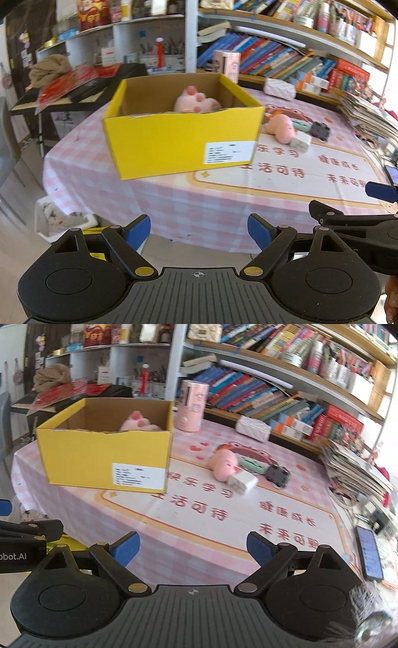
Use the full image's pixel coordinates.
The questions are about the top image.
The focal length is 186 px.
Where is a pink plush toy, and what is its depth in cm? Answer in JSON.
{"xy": [195, 100], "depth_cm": 38.4}
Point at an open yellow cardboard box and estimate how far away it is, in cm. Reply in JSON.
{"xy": [174, 139], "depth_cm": 26.3}
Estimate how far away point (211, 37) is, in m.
0.619
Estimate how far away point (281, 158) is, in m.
0.358
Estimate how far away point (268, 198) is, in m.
0.281
